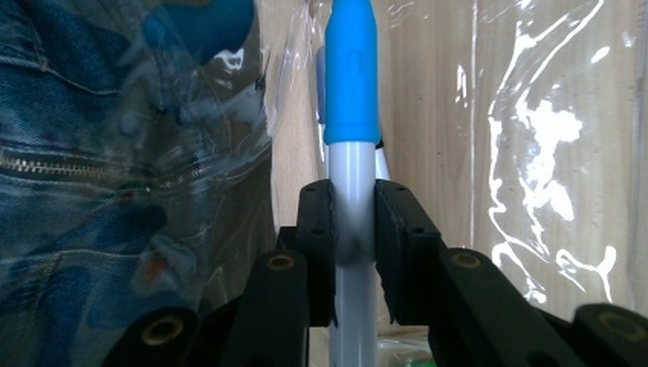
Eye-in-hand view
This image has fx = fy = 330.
the spot at (92, 332) depth from viewpoint: 0.211 metres.
camera-to-spot at (596, 276) distance: 0.213 metres.
the spot at (523, 251) → the spot at (312, 158) length: 0.151 metres.
range the spot at (583, 83) to the spot at (61, 156): 0.293 metres.
the spot at (509, 106) depth (from camera): 0.202 metres.
d(the spot at (92, 332), the spot at (509, 106)): 0.298 metres.
the spot at (312, 158) depth estimate: 0.220 metres.
the spot at (61, 156) camera range: 0.171 metres.
